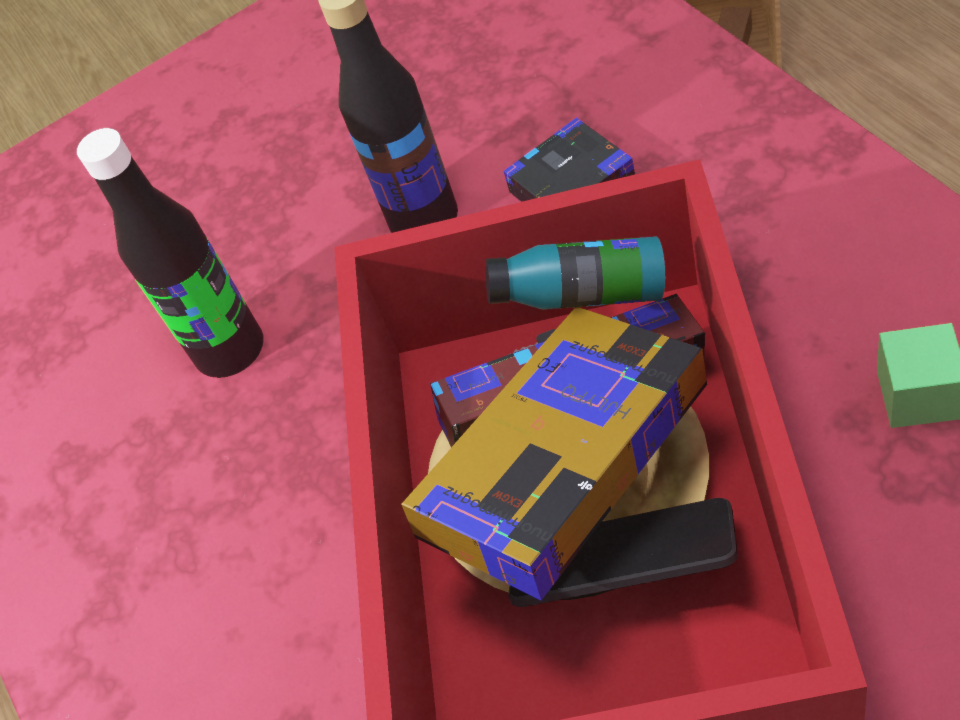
A straight line from the phone located at (646, 550) to the bottle located at (579, 274) would be 18.0 cm long.
The estimated depth of the phone located at (646, 550) from the camera is 79.4 cm.
Seen from the camera, the block located at (920, 375) lies at a depth of 82.4 cm.
In camera coordinates, the box located at (556, 449) has a depth of 76.4 cm.
